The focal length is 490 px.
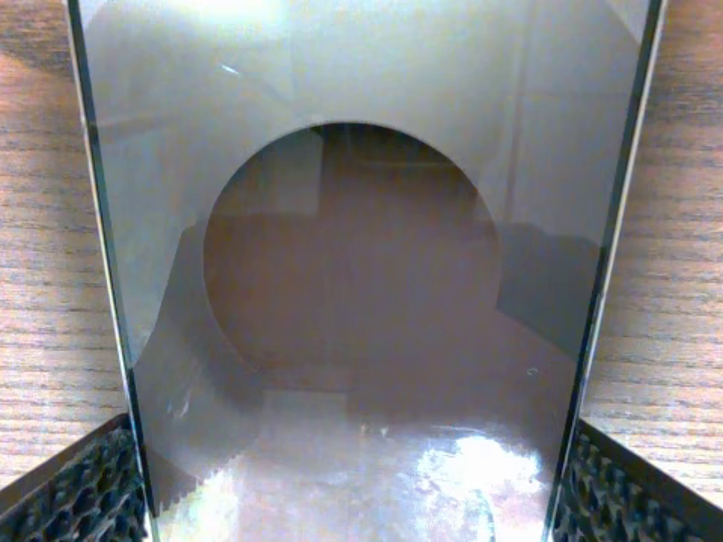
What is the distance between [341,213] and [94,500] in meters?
0.062

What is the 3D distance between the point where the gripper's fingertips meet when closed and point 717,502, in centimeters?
7.6

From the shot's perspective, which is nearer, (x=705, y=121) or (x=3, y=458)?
(x=705, y=121)

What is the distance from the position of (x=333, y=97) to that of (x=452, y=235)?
1.09 inches

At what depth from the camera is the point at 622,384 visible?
0.299 ft

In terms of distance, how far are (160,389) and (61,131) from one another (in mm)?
46

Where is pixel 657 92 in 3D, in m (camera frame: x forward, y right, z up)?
(0.074, 0.045, 0.027)

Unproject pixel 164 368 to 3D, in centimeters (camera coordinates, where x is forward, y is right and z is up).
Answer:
(8.5, -3.4, -1.7)

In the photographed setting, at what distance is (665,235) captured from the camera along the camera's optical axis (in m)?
0.081

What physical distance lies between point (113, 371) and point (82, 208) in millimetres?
31

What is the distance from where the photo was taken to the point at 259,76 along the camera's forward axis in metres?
0.070

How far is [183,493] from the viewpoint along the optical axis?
0.092 m

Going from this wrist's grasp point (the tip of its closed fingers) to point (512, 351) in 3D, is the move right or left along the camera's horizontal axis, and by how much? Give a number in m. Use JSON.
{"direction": "right", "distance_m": 0.027}

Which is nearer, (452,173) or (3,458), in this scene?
(452,173)

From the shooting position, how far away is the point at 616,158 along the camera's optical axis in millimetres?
75

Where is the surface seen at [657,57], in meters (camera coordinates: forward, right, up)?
(0.072, 0.044, 0.032)

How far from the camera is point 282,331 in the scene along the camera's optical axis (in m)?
0.083

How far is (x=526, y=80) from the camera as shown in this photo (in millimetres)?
70

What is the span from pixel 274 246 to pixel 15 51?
4.9cm

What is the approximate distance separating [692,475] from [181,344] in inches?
4.04

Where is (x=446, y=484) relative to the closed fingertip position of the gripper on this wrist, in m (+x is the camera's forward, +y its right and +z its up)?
(-0.004, 0.017, -0.006)

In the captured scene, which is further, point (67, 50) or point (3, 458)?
point (3, 458)

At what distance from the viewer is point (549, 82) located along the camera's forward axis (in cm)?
7.0

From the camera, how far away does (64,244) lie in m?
0.084
